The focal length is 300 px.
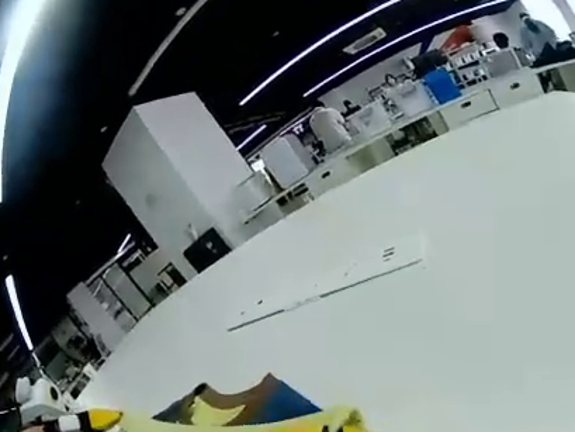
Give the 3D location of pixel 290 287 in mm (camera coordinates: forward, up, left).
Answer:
(412, -102, -4)

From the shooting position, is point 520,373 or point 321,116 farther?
point 321,116

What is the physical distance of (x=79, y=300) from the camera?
4.611 meters

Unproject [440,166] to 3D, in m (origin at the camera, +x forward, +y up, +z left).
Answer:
(0.487, 0.102, -0.272)

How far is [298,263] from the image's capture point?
0.492m

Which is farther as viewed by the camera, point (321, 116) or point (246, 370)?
point (321, 116)

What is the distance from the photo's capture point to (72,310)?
14.605 feet

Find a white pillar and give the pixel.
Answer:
[177, 180]

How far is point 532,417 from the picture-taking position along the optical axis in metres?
0.072

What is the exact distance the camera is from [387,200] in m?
0.501

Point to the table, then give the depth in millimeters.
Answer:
(564, 251), 138 millimeters

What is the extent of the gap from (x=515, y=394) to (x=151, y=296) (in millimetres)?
6303

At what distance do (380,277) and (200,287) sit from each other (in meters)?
0.833

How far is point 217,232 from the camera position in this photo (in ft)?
9.333

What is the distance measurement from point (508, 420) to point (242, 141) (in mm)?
6385

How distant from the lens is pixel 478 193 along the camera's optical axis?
0.990ft

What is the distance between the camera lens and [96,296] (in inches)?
193.00

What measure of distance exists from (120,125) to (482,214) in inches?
143.68

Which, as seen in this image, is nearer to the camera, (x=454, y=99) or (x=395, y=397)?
(x=395, y=397)

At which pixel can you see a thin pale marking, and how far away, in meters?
(325, 286), 0.342 meters
